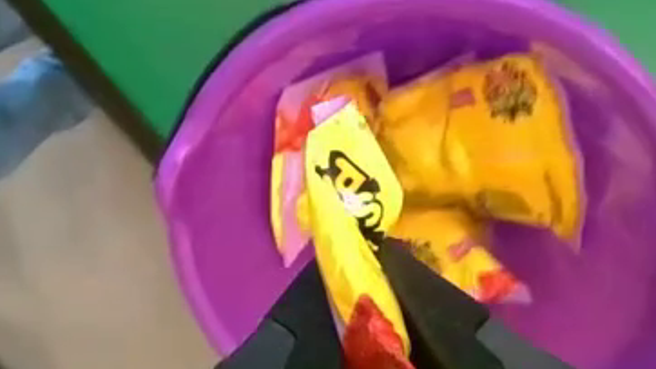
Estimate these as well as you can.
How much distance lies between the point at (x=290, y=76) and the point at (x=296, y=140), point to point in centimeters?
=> ~2.7 centimeters.
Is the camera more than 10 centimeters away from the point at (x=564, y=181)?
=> Yes.
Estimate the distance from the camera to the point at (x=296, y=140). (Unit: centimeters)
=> ~23.3 centimeters.
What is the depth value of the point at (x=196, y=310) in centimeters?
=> ~21.0 centimeters.
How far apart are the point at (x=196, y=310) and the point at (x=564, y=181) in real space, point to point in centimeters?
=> ~15.2 centimeters.
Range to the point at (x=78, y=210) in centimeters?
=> ~136.9 centimeters.
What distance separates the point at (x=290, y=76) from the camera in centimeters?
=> ~21.9 centimeters.
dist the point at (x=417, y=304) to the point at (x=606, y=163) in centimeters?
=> ~15.7 centimeters.
